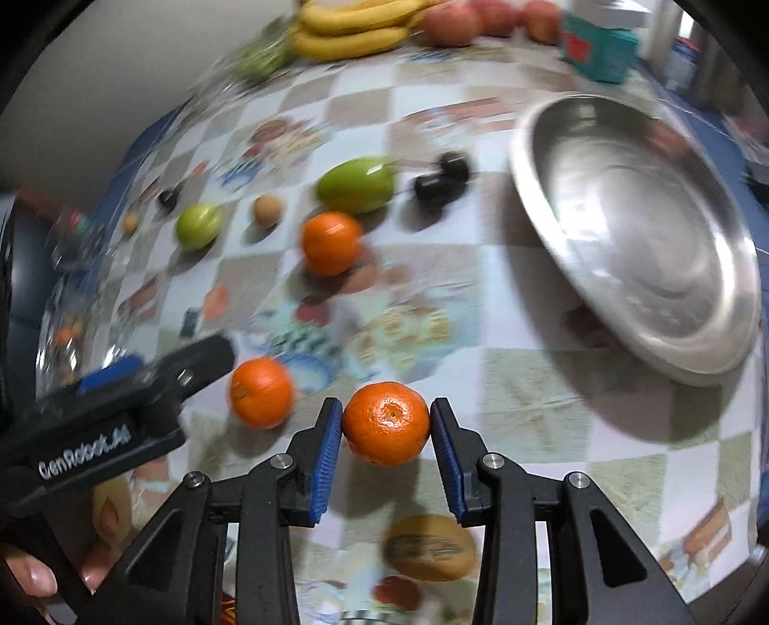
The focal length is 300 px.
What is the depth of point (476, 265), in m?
0.161
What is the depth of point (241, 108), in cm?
27.4
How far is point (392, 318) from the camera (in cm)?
16.6
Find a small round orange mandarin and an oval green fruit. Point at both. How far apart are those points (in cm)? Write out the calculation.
Small round orange mandarin: at (386, 423), depth ≈ 10.8 cm
Oval green fruit: at (357, 185), depth ≈ 15.9 cm
Gap in the image plane ≈ 12.2 cm
Depth gap = 15.9 - 10.8 = 5.1 cm
Total distance = sqrt(gap in the image plane^2 + depth gap^2) = sqrt(12.2^2 + 5.1^2) = 13.2 cm
